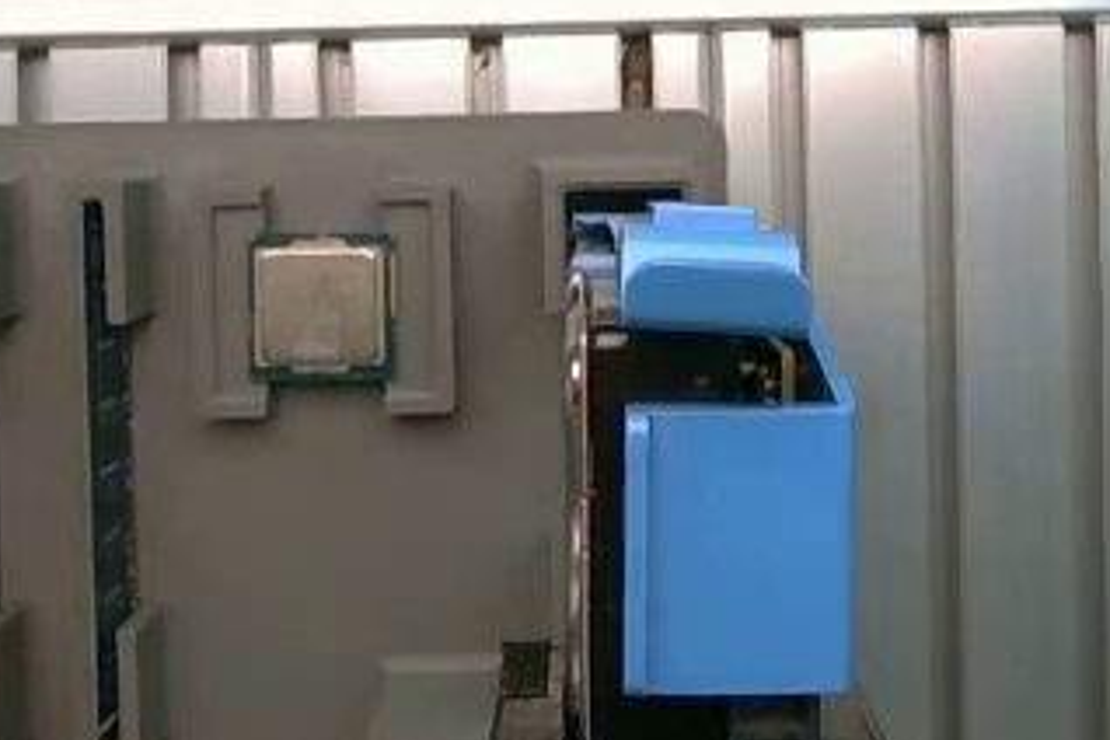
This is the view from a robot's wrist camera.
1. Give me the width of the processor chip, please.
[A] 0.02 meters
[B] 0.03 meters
[B] 0.03 meters
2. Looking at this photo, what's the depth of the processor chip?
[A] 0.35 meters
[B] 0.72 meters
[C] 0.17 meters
[A] 0.35 meters
